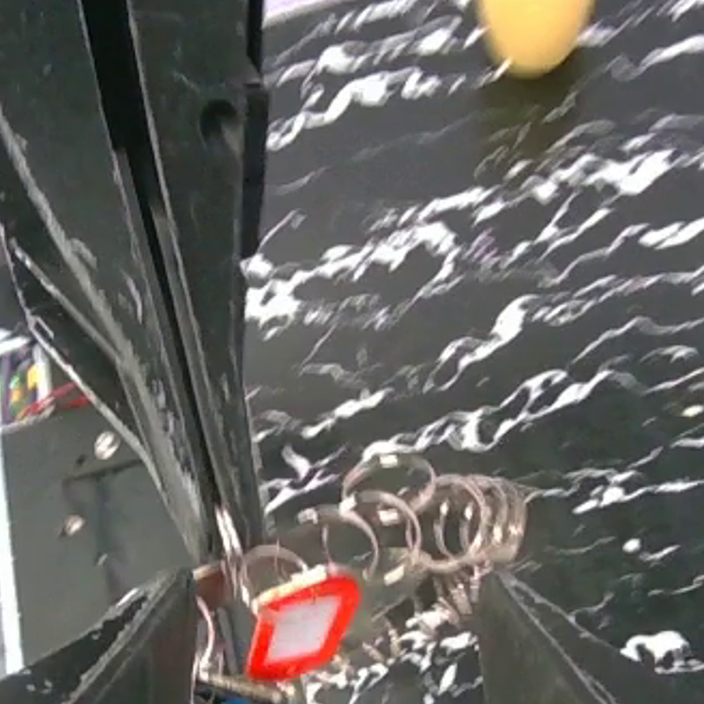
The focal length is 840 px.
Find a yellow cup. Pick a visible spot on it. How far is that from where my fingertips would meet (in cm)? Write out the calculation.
Where the fingertips would meet: pixel (335, 586), depth ≈ 14.9 cm
Yellow cup: pixel (537, 1), depth ≈ 52.7 cm
Ahead = object depth − fingertip depth = 52.7 − 14.9 = 37.8 cm
Right of the fingertips ≈ 12.3 cm
Down from the fingertips ≈ -32.0 cm
Distance = √(ahead² + right² + down²) = √(37.8² + 12.3² + (-32.0)²) = 51.0 cm
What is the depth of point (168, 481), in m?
0.168
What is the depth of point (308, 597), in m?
0.172
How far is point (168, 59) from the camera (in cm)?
14.3
